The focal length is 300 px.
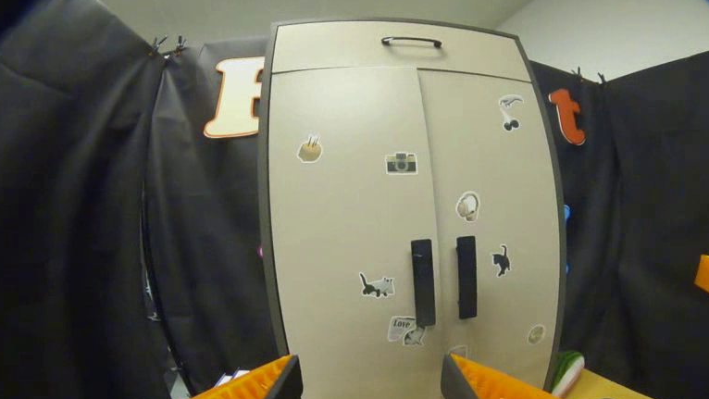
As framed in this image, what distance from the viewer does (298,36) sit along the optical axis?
0.472m

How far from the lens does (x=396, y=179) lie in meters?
0.419

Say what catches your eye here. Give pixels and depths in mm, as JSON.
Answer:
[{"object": "beige stickered cabinet", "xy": [356, 198], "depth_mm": 410}]

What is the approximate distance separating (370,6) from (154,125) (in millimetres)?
1904

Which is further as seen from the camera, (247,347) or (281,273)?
(247,347)

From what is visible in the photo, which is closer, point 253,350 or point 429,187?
point 429,187

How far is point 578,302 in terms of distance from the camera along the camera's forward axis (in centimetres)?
70.2

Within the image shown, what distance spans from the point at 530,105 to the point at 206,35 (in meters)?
1.042

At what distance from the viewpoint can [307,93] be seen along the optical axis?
434mm

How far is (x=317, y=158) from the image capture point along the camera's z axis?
416mm

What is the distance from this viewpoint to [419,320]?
385mm

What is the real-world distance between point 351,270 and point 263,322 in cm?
50.8

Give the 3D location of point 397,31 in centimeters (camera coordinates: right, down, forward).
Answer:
(7.5, -37.4, 48.3)

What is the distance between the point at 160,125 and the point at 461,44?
2.679 ft

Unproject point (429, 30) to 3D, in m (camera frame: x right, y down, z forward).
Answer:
(0.138, -0.389, 0.488)

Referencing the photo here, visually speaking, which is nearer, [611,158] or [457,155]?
[457,155]

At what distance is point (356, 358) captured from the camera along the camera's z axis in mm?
382

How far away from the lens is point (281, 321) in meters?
0.397
